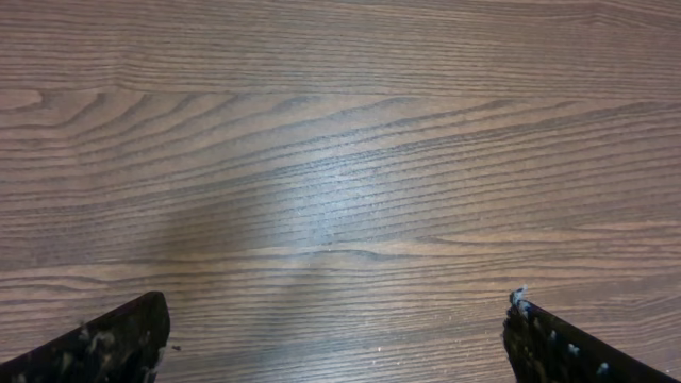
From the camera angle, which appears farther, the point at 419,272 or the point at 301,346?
the point at 419,272

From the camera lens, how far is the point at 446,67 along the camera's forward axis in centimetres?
30.7

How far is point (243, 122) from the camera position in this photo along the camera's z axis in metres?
0.267

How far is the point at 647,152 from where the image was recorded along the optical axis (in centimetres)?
34.5

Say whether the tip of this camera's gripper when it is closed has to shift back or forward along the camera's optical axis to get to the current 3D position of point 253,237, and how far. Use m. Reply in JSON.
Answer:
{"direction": "forward", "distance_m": 0.165}

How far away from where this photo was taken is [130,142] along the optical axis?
249 mm

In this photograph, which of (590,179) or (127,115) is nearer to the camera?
(127,115)

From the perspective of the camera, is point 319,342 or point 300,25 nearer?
point 319,342

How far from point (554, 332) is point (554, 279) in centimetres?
27.9

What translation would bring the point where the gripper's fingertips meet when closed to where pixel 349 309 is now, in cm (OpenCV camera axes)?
(0.6, 5.7, 17.5)

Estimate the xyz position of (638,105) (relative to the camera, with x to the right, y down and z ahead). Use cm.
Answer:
(30.1, -8.9, 34.8)

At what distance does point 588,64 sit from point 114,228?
445mm

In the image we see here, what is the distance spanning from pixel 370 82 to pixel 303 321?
0.658 ft

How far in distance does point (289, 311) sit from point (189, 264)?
0.266ft

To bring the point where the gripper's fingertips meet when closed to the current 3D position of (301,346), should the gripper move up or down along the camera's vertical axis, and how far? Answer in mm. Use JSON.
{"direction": "down", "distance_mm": 82}

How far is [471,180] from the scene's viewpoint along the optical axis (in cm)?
30.2

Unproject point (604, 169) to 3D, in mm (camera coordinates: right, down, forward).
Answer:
(254, -23, 332)

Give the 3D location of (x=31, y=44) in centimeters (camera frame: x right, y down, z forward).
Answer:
(-22.1, -10.5, 24.2)

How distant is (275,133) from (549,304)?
0.925 ft

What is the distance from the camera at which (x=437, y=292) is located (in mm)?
286

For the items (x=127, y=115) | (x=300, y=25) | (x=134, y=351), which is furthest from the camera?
(x=300, y=25)

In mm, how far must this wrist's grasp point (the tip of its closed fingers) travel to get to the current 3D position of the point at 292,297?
177

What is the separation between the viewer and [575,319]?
12.22 inches

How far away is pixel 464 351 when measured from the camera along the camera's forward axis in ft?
0.939

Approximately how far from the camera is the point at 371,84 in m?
0.291

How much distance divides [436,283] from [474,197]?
81mm

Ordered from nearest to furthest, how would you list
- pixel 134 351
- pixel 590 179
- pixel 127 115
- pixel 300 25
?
pixel 134 351 → pixel 127 115 → pixel 300 25 → pixel 590 179
